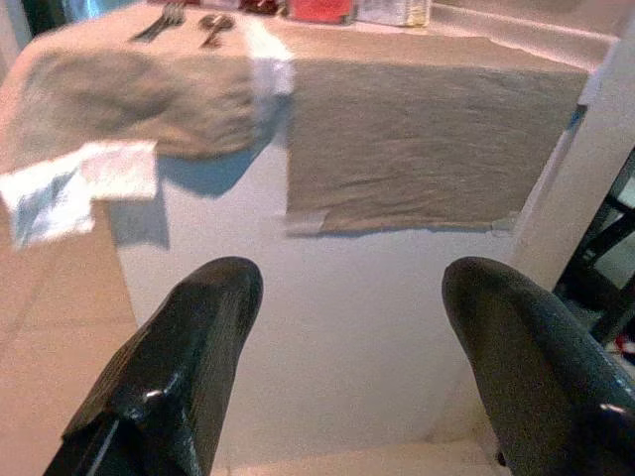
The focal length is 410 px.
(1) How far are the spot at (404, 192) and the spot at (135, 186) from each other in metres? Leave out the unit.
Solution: 0.297
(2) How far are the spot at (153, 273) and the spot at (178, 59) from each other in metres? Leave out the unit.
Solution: 0.265
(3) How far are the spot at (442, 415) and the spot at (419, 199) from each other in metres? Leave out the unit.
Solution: 0.589
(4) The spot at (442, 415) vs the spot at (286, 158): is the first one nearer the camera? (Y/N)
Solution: N.
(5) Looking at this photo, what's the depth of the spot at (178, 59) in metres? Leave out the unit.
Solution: 0.352
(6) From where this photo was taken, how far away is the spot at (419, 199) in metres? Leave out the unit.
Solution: 0.497
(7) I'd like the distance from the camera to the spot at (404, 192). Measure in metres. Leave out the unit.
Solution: 0.487
